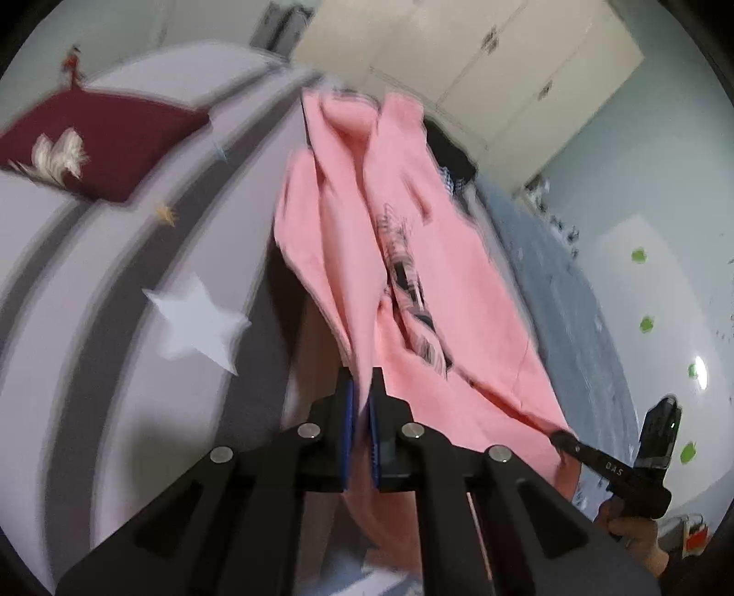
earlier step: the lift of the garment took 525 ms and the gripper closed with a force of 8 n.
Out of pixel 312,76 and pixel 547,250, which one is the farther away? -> pixel 547,250
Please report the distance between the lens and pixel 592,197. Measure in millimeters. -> 1321
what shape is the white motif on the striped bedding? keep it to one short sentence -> it's shaped like a star.
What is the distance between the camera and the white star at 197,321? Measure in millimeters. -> 154
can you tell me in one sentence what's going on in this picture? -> a black gripper is over a pink piece of clothing on a striped bed, while a second hand-held gripper pinches the clothing from the right.
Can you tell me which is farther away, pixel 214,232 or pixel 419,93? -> pixel 419,93
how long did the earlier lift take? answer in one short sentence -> the lift took 525 ms.
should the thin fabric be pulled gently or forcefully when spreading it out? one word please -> gently
